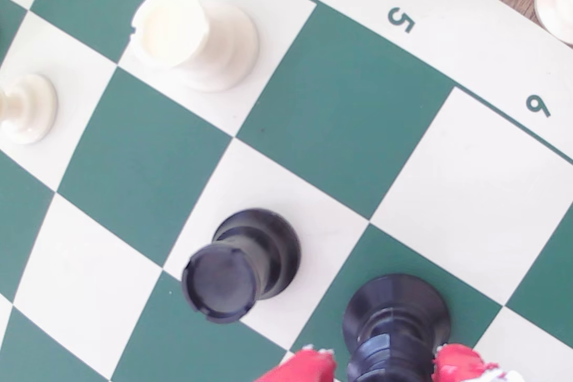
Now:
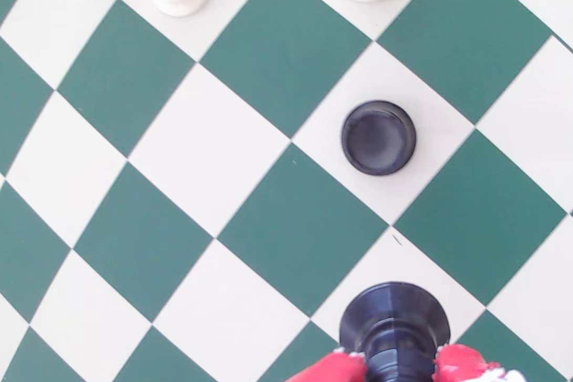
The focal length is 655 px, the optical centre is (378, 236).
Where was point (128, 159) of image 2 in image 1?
[13, 304]
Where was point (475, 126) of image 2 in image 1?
[369, 221]
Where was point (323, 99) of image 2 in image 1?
[189, 216]
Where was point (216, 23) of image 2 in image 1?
[66, 143]
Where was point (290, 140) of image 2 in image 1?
[162, 268]
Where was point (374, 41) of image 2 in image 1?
[234, 137]
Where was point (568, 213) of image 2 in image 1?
[503, 305]
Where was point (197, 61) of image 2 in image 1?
[55, 191]
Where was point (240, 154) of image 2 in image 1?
[117, 289]
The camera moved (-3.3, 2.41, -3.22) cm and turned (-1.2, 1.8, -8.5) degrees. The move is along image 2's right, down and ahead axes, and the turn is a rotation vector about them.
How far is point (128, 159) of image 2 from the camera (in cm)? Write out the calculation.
In image 1: (13, 304)
Lens distortion: too large to triangulate
Depth ≈ 18.7 cm
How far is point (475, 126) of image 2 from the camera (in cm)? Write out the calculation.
In image 1: (369, 221)
Lens distortion: small
With the camera's turn undone = (369, 221) rotated by (1.2, -1.8, 8.5) degrees = (352, 205)
Disparity in x = 352 - 475 = -123 px
Pixels from centre = 352 - 378 = -26 px
Depth = (focal length * move right - pixels from centre * move ahead) / disparity = (655 * (-3.3) - (-26) * (-3.22)) / (-123) = (-2161.5 - 83.72) / (-123) = -2245.22 / (-123) = 18.3 cm
